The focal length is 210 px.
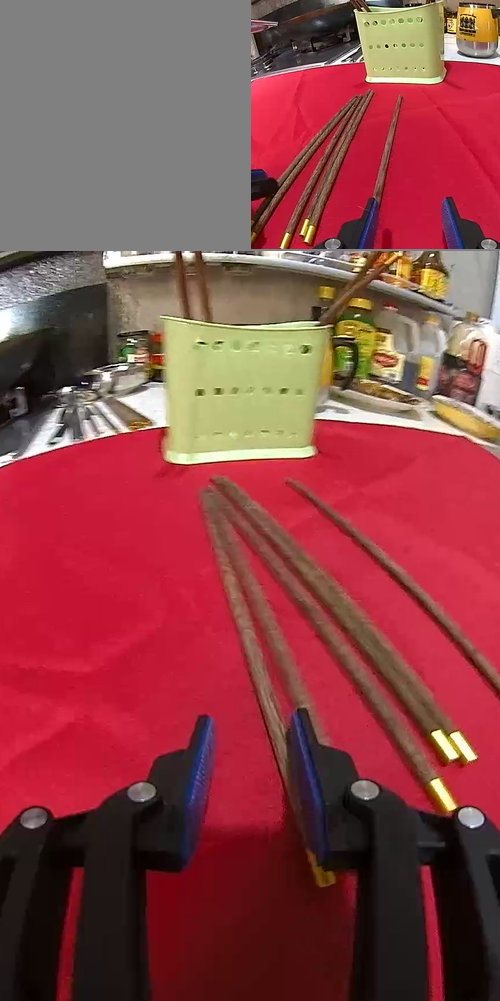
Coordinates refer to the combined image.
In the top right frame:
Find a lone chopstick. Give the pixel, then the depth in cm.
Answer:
[388,143], 22.0 cm

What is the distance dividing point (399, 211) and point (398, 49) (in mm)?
256

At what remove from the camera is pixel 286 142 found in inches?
10.66

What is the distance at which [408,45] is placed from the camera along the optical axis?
31.6 centimetres

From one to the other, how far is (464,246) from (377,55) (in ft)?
1.071

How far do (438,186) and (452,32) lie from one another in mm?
711

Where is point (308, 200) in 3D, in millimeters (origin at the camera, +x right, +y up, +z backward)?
(-65, -68, -180)

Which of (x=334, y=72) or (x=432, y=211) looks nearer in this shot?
(x=432, y=211)

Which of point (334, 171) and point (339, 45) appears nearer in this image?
point (334, 171)

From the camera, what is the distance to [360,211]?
161mm

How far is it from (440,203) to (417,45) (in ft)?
0.799

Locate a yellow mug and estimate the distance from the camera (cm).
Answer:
(475, 27), 39.5 cm

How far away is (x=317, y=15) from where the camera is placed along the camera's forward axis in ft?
1.894

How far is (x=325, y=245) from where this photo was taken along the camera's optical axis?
2.88 inches

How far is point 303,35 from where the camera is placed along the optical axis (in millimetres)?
649

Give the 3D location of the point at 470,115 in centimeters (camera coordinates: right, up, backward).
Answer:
(11.7, 1.3, -24.3)

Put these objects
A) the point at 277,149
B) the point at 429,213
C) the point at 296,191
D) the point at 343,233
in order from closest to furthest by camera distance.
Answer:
the point at 343,233
the point at 429,213
the point at 296,191
the point at 277,149

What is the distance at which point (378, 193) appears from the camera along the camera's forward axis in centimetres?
16.9

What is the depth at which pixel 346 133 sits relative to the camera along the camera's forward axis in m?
0.253
